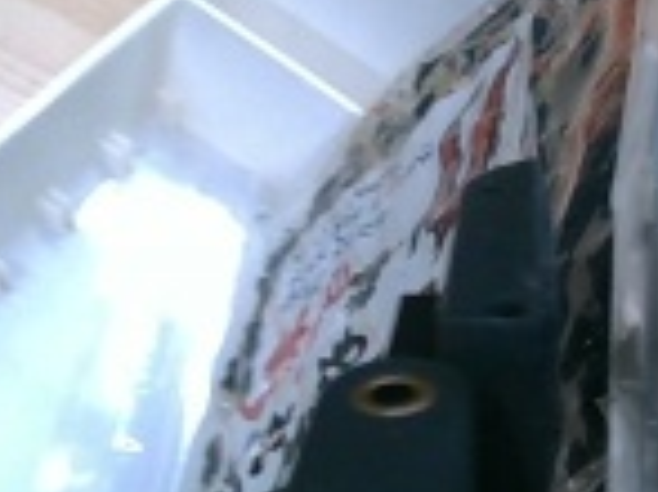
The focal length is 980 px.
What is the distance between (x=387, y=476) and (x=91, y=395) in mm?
237

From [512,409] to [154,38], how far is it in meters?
0.23

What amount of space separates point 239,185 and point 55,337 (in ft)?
0.23

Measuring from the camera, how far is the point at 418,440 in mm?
68

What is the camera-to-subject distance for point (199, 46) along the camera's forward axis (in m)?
0.29

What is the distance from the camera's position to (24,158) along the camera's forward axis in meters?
0.28

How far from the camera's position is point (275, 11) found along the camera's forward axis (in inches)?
11.76

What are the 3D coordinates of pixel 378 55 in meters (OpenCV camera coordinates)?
(0.015, -0.057, 0.292)

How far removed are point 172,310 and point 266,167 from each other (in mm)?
53

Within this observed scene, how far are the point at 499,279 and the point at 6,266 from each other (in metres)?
0.23

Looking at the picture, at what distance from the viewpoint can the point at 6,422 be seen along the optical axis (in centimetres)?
28.4

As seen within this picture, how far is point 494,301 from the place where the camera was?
0.263 ft

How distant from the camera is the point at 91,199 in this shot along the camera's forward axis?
306 mm

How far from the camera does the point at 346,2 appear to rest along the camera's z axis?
11.23 inches

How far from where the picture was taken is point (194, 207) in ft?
1.04

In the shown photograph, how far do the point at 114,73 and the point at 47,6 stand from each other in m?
0.07

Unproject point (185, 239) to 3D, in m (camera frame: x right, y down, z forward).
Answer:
(-0.042, -0.002, 0.312)

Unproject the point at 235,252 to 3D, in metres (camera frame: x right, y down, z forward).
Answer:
(-0.027, 0.002, 0.314)
